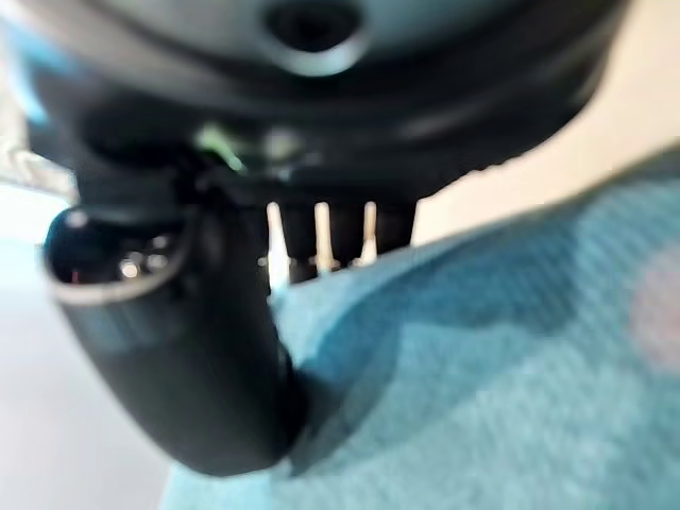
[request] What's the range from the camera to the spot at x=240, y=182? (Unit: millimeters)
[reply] 64
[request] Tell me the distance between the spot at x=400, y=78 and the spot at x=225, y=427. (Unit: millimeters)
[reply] 79
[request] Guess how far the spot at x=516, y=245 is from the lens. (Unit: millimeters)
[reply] 76
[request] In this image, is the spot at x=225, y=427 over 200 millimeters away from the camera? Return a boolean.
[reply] false
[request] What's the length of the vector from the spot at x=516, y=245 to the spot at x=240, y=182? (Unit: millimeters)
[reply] 64
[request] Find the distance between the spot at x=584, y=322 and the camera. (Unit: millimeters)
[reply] 63
